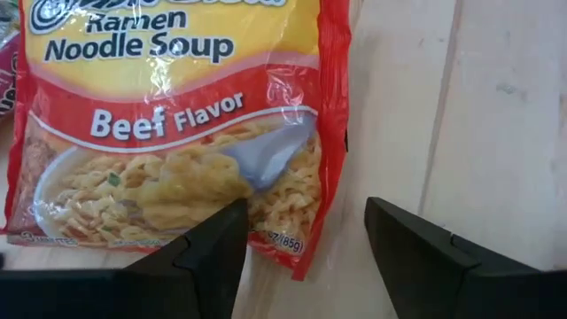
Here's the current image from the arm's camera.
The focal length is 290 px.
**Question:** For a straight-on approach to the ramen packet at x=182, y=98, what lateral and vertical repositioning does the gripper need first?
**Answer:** 4.4 cm to the left / 4.3 cm up

